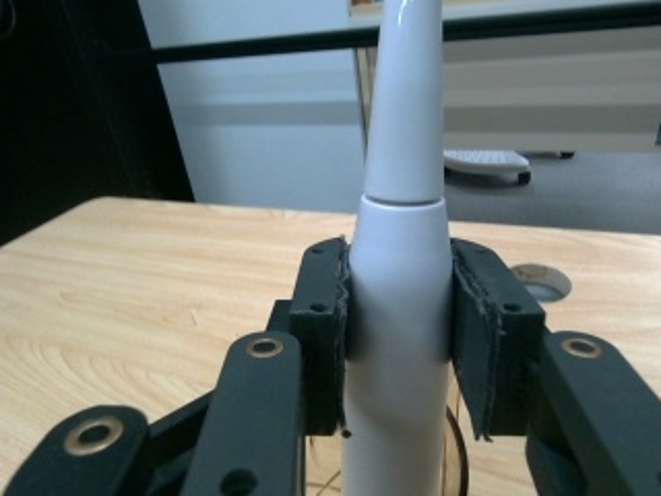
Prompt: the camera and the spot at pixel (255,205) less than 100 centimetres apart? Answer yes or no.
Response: no

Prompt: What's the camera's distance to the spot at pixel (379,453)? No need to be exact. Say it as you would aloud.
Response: ten centimetres

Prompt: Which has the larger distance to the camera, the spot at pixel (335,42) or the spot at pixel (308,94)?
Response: the spot at pixel (308,94)

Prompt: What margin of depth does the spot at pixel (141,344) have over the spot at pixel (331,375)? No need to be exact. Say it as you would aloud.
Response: twenty-six centimetres

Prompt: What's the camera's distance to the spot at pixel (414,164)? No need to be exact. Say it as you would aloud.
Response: nine centimetres

